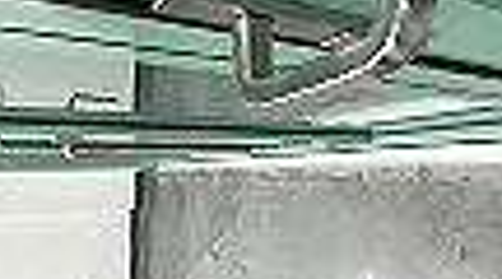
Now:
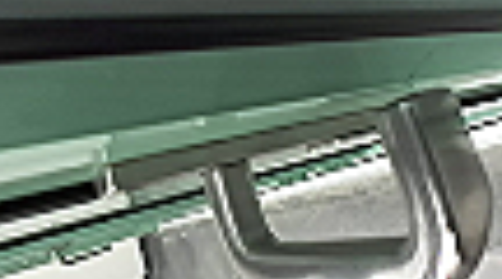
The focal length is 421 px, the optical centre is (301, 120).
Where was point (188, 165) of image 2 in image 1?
out of view
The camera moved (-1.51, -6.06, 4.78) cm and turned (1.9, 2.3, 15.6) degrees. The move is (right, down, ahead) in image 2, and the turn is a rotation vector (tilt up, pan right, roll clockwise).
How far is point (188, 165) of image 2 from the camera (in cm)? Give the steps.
In image 1: out of view, so can't triangulate
Estimated depth ~ 17.5 cm
